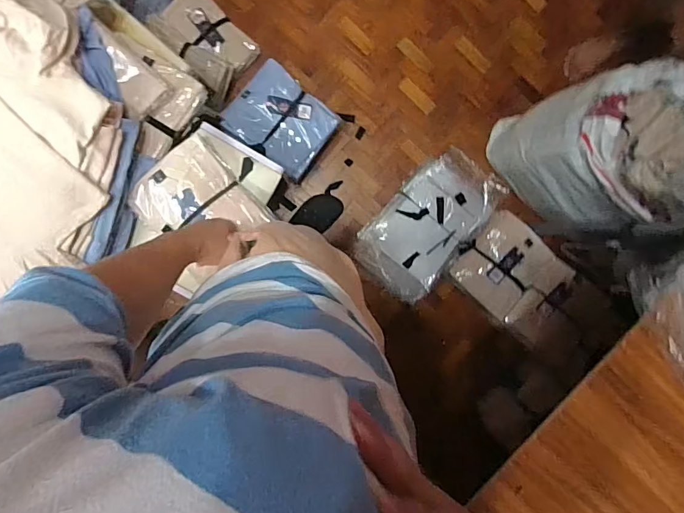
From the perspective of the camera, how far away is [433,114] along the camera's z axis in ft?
4.506

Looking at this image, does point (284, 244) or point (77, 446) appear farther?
point (284, 244)

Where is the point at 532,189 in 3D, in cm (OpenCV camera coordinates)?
(57.4, -20.6, 130.9)

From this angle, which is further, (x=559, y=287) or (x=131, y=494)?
(x=559, y=287)

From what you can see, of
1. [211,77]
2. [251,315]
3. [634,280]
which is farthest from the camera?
[211,77]

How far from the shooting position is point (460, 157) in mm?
1302

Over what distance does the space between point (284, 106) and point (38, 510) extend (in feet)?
3.605

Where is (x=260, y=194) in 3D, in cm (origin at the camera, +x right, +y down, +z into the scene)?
(-18.9, -14.6, 101.8)

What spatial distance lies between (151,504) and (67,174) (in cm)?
78.7

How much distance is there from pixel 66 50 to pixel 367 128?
84.5cm

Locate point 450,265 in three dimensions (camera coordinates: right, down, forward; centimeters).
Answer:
(32.3, 2.3, 130.7)

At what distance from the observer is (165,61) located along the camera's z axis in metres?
0.911

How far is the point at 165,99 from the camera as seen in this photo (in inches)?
34.52

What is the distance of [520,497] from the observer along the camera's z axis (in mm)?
613

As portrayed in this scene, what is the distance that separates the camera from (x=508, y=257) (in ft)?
4.154

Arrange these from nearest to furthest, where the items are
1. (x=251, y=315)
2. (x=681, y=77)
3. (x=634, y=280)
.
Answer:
(x=251, y=315), (x=634, y=280), (x=681, y=77)

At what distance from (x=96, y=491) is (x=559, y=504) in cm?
65.8

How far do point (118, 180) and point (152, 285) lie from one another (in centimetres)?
47.0

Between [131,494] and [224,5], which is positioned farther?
[224,5]

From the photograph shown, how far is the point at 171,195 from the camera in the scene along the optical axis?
3.005 feet

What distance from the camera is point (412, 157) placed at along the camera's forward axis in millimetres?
1389

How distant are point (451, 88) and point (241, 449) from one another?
4.514 feet

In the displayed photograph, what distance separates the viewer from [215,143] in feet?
3.183
